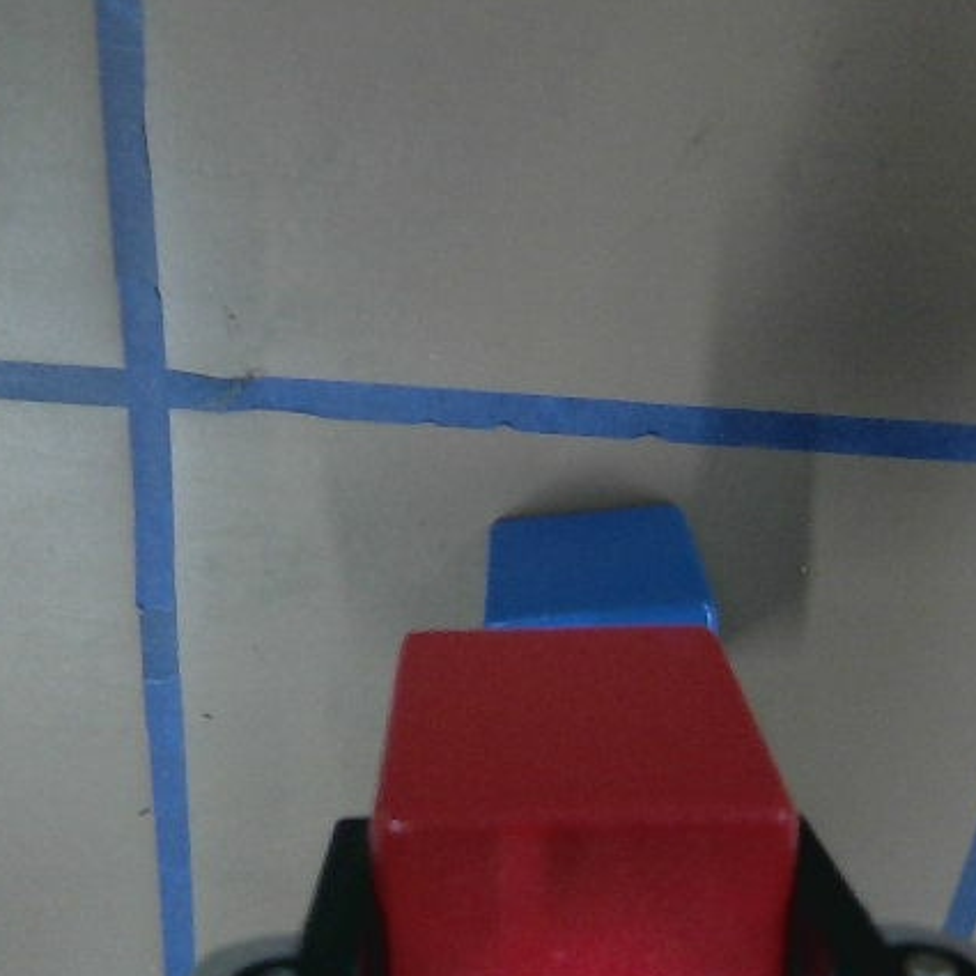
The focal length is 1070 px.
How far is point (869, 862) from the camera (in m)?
0.31
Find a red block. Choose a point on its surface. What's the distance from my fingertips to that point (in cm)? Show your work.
Where the fingertips would meet: pixel (567, 873), depth ≈ 16.0 cm
Red block: pixel (584, 823), depth ≈ 12.4 cm
Ahead = object depth − fingertip depth = 12.4 − 16.0 = -3.6 cm
Right of the fingertips ≈ -0.1 cm
Down from the fingertips ≈ -1.9 cm
Straight-line distance = √(ahead² + right² + down²) = √((-3.6)² + (-0.1)² + (-1.9)²) = 4.1 cm
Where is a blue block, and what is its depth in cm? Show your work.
Pixel: (618, 568)
Edge pixels: (490, 566), (702, 568)
Apparent size = √((702 − 490)² + (568 − 566)²) = 212 px
True size ≈ 4.8 cm
Distance from the camera = focal length × true size / apparent size = 1070 × 4.8 / 212 = 24.2 cm
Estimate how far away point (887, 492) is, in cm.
26.4
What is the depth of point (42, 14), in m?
0.22
